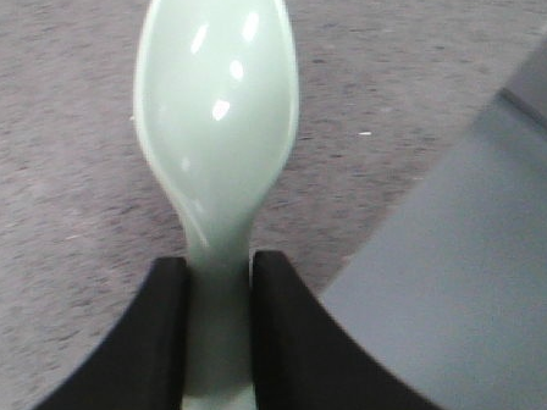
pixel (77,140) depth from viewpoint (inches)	13.7
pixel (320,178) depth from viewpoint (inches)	14.0
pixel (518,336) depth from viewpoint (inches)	45.4
